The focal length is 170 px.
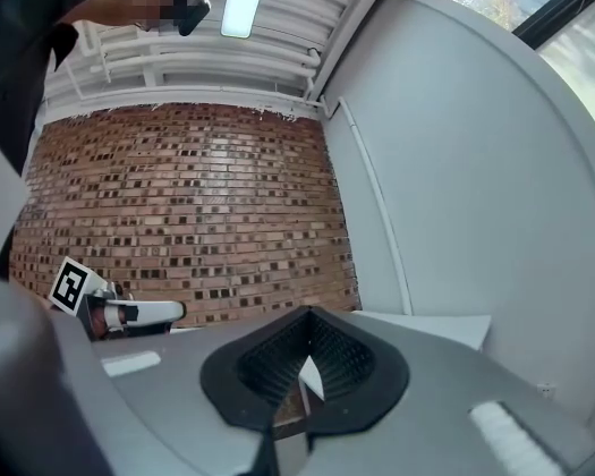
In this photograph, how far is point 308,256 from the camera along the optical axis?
3.609 ft

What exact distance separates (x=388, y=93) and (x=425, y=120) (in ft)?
1.14

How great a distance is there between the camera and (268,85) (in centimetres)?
141.5

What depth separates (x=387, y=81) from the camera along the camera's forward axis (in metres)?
0.70

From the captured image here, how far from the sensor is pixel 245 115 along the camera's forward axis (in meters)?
1.22

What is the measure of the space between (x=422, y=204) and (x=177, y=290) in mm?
1296

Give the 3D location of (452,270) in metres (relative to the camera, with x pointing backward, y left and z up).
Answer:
(-0.544, -0.627, -0.147)

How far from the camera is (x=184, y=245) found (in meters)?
0.88

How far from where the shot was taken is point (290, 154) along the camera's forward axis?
1260 mm

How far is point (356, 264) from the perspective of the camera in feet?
3.82

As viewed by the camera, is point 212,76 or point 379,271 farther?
point 212,76

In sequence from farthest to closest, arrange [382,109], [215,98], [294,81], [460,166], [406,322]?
1. [294,81]
2. [215,98]
3. [382,109]
4. [406,322]
5. [460,166]

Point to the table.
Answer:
(433, 330)

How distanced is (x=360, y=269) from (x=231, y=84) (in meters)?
2.12

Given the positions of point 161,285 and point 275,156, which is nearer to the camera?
point 161,285

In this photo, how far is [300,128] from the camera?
1.37 metres

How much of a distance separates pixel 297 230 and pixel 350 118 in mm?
908

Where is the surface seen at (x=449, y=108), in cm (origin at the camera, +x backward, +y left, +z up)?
(-44.1, -63.2, 53.6)
